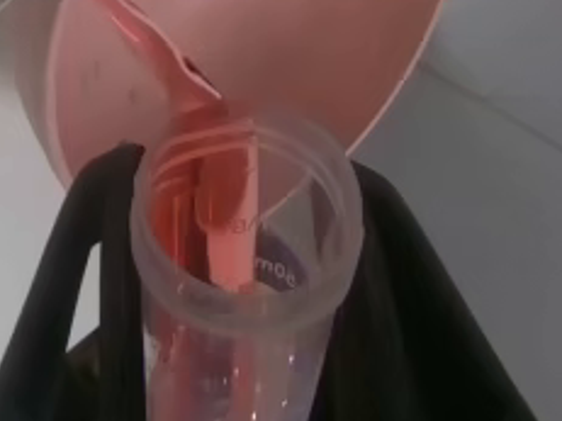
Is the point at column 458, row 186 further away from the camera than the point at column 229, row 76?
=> yes
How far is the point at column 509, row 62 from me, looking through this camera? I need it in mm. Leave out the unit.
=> 397
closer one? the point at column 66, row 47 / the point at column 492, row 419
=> point at column 492, row 419
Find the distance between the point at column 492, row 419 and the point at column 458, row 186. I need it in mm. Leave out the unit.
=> 406
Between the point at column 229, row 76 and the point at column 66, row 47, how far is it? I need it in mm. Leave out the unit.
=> 125
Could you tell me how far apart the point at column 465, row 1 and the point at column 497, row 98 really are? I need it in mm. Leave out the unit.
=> 58
